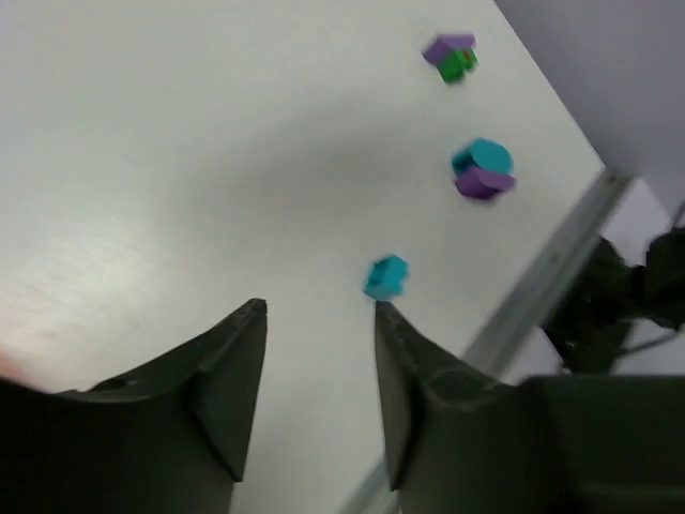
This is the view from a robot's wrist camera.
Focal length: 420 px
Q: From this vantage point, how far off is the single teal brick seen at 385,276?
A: Approx. 35.2 centimeters
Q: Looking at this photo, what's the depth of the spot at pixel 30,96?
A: Approx. 28.8 centimeters
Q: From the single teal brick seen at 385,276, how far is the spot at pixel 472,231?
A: Approx. 16.0 centimeters
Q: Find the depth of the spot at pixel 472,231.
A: Approx. 46.1 centimeters
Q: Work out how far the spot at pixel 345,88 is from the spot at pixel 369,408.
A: Approx. 31.0 centimeters
